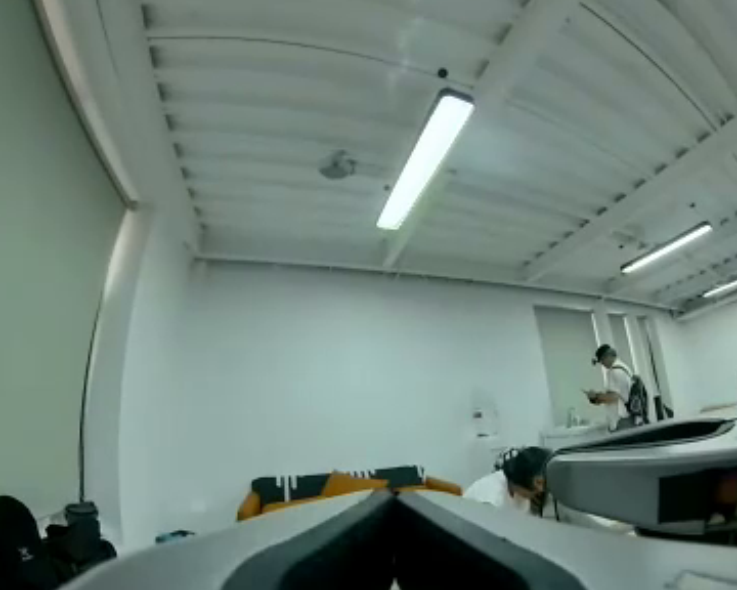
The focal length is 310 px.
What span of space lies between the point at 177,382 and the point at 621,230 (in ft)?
15.98

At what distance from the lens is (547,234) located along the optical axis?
3.13 m

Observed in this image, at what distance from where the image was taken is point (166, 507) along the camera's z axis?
6.102 feet

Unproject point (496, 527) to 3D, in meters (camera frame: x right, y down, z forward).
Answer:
(0.034, 0.062, 0.065)

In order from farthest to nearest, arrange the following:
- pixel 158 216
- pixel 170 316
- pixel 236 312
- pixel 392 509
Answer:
pixel 236 312, pixel 170 316, pixel 158 216, pixel 392 509

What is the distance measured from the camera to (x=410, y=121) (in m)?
1.96

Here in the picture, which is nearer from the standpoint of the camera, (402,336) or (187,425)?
(187,425)

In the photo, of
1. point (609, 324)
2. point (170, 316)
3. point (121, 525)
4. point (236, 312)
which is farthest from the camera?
point (609, 324)

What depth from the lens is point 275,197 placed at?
102.75 inches

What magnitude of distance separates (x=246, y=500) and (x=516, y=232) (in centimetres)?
358.9

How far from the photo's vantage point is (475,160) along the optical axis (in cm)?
223.9

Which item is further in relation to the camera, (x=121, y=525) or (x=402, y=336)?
(x=402, y=336)

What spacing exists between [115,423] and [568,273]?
17.146ft

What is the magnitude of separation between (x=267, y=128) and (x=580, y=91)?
2.03m

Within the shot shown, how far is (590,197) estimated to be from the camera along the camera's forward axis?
2.50 meters

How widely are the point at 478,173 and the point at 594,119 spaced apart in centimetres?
95.3

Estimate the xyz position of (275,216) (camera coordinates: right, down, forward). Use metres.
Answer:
(-0.863, -0.743, 2.844)

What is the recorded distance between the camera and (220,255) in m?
2.98

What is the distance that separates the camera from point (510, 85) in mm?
1496

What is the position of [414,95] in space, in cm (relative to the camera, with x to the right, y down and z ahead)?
(26.6, -124.0, 177.4)

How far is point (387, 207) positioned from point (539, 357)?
2.88m

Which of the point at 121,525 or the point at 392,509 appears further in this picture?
the point at 121,525

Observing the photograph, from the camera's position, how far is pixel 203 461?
91.33 inches
